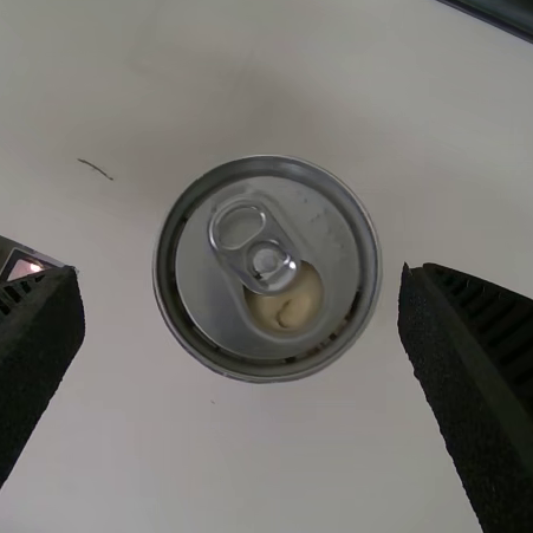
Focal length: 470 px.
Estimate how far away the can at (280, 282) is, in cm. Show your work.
True size: about 12.5 cm
Opposite edges: (187, 188), (346, 348)
Size in pixels = sqrt((346 - 187)^2 + (348 - 188)^2) = 226 px
Depth = focal length * true size / size in pixels = 470 * 12.5 / 226 = 26.0 cm
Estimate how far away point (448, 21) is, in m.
0.300
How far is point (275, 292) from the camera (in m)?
0.249
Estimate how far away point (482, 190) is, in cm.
28.3
